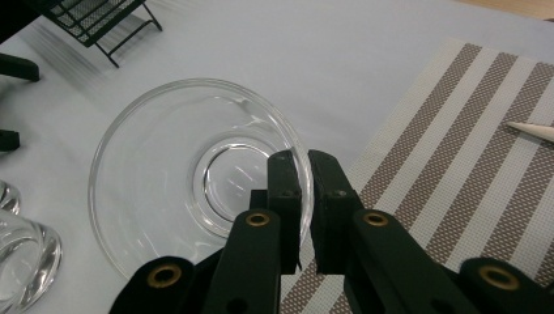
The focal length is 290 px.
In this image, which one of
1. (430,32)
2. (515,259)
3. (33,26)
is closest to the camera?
(515,259)

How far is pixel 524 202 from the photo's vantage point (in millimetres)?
153

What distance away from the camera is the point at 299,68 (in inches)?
9.36

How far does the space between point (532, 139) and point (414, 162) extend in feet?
0.222

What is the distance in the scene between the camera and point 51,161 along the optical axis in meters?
0.255

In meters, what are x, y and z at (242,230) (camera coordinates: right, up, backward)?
(-0.008, -0.018, -0.069)

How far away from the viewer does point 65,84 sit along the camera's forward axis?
30.8 centimetres

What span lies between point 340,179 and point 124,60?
30.1cm

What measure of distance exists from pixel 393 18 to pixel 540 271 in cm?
20.3

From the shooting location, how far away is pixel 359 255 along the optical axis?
0.067 m

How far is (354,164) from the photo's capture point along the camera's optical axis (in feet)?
0.611

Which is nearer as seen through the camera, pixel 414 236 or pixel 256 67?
pixel 414 236

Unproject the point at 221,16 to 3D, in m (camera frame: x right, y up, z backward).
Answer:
(-0.058, 0.148, -0.299)

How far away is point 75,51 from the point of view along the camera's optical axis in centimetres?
33.6

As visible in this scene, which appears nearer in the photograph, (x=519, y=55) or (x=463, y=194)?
(x=463, y=194)

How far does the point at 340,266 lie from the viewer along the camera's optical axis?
0.260 feet

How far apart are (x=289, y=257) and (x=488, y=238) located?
13.0 cm
